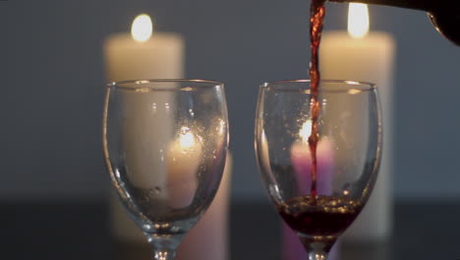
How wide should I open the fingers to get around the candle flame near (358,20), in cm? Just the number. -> 1.6
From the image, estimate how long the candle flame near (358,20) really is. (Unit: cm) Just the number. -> 2.7
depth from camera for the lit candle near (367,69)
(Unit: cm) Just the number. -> 105.9
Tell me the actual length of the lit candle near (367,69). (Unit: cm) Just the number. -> 18.3
